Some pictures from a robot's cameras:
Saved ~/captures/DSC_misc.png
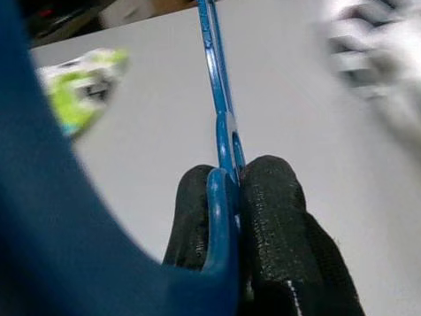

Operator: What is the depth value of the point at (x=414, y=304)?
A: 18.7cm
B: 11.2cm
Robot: A
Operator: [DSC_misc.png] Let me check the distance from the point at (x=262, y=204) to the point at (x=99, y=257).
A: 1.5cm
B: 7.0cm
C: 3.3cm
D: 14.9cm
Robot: C
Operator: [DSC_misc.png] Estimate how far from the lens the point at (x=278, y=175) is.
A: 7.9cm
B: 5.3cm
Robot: A
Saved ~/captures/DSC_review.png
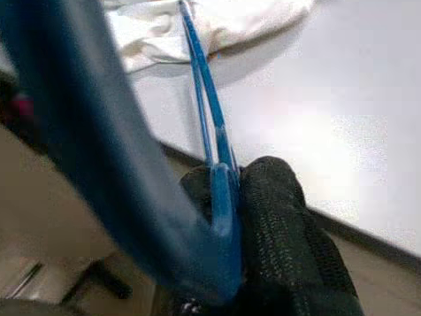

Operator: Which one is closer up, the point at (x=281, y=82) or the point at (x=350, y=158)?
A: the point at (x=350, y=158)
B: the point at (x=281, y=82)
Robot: A
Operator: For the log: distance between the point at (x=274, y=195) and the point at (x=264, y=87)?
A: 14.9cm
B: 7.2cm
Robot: A
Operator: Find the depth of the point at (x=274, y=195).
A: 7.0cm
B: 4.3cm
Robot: A
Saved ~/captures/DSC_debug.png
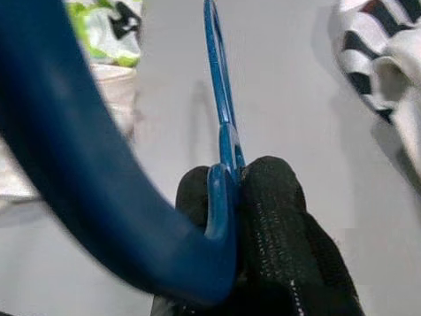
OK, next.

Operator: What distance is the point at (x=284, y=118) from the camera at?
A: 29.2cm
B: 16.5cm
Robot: A
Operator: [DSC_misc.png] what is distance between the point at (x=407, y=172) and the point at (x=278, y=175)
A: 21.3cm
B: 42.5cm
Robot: A
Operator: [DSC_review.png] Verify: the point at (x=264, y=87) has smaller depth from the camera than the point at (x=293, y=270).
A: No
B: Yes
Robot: A
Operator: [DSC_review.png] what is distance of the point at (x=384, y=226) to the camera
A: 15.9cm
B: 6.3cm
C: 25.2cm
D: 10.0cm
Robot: A
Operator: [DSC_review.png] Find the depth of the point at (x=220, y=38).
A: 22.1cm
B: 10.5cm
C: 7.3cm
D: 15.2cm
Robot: A
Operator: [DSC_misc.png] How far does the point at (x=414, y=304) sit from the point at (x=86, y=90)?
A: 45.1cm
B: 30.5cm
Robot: A
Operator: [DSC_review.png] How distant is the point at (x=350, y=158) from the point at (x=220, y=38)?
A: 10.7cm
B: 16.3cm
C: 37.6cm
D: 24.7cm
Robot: A
